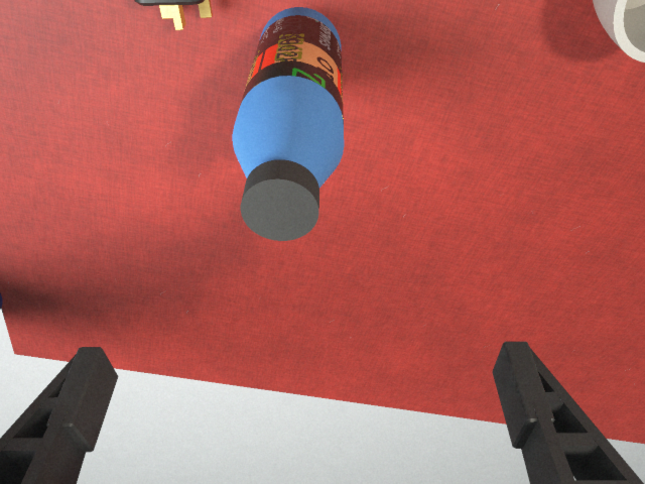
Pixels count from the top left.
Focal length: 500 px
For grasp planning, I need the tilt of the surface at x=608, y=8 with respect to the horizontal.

88°

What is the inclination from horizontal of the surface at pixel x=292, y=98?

69°

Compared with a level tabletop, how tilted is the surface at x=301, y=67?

90°

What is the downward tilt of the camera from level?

48°

